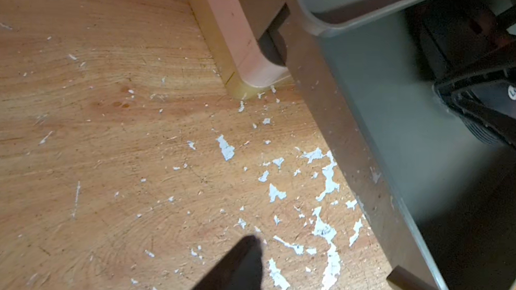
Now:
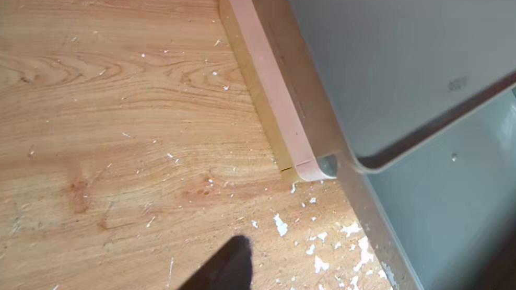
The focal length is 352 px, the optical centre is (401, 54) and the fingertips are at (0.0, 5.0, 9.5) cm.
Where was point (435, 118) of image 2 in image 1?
out of view
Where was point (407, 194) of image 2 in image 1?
[380, 99]
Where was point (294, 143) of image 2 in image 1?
[232, 31]
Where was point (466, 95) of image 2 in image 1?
out of view
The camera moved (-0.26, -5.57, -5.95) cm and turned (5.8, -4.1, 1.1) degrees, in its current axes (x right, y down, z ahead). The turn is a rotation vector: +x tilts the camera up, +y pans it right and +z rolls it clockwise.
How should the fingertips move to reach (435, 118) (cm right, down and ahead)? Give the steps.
Same point in image 1: out of view, so can't triangulate
Estimated depth ≈ 22.6 cm
Right of the camera ≈ 2.1 cm
Down from the camera ≈ 3.9 cm
From the fingertips = (right, down, depth) - fingertips = (2.1, 3.9, 22.6) - (0.0, 5.0, 9.5) = (2.1, -1.1, 13.1) cm
Would closing now pinch that exact spot? no
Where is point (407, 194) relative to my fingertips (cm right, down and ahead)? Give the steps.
Same point in image 1: (380, 99)
Lens distortion: small, but non-square pixels can throw off triangulation
Estimated depth ≈ 26.8 cm
Right of the camera ≈ 0.4 cm
Down from the camera ≈ 10.0 cm
From the fingertips = (right, down, depth) - fingertips = (0.4, 10.0, 26.8) - (0.0, 5.0, 9.5) = (0.4, 5.0, 17.3) cm
Would closing now pinch that exact spot? no
